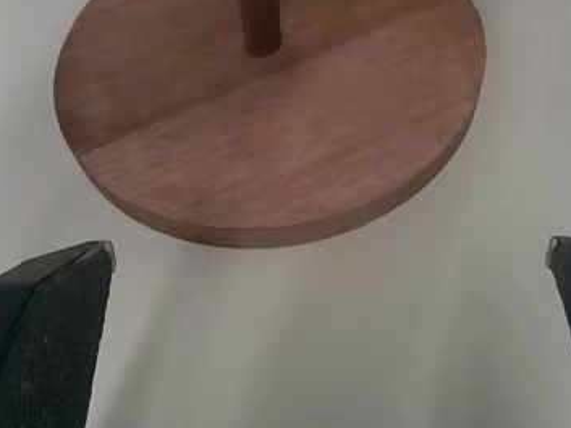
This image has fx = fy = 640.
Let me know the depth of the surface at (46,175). 202 millimeters, roughly.
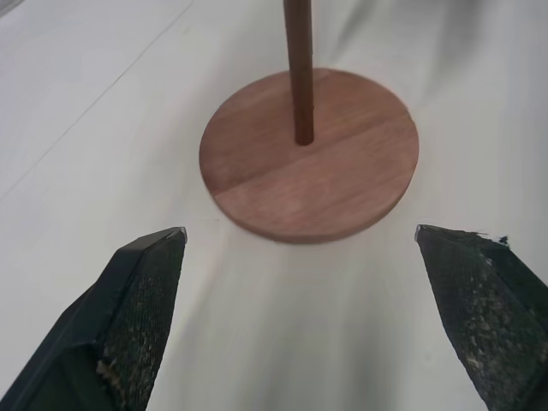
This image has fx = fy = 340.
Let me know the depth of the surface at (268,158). 218 millimeters, roughly.
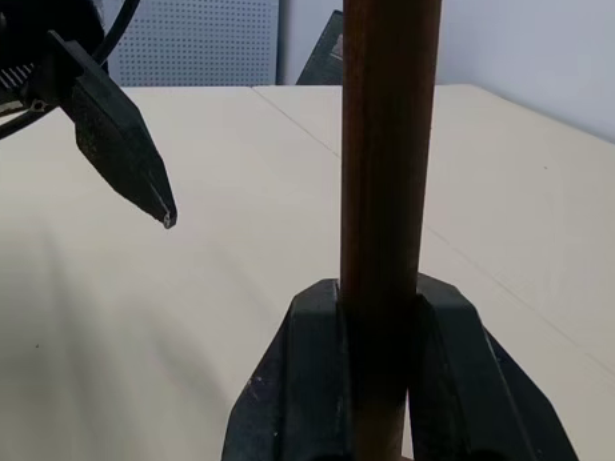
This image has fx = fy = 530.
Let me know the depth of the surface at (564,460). 59 millimeters, roughly.
